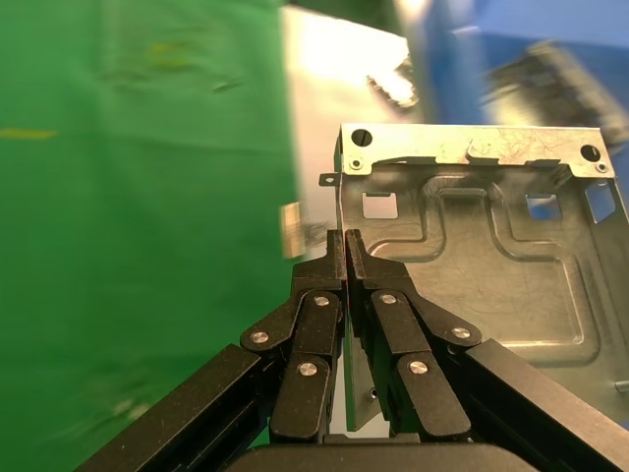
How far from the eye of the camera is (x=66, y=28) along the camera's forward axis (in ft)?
1.80

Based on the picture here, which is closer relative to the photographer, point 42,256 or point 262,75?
point 42,256

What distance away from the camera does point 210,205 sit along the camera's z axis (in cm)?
54.8

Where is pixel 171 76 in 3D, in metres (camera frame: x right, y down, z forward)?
(-0.194, -0.218, 0.588)

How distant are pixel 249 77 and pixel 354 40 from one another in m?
0.24

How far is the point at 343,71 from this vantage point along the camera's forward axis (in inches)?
28.83

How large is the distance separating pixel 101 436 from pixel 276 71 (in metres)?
0.54

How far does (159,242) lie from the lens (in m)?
0.51

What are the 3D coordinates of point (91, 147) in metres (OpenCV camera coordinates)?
(-0.262, -0.105, 0.510)

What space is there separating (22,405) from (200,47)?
1.630 ft

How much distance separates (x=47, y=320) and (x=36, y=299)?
0.079 feet

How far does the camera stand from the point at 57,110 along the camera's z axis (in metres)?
0.51

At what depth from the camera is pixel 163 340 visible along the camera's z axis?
478 mm

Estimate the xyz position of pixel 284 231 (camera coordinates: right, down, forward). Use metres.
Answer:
(-0.040, -0.006, 0.584)

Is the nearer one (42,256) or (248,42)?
(42,256)

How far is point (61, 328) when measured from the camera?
44.2 cm

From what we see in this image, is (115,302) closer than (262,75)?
Yes

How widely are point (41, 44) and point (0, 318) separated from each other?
0.33 meters

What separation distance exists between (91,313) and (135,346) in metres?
0.06

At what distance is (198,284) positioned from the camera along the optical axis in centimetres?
51.2

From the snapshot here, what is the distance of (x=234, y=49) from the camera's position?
64.8 cm
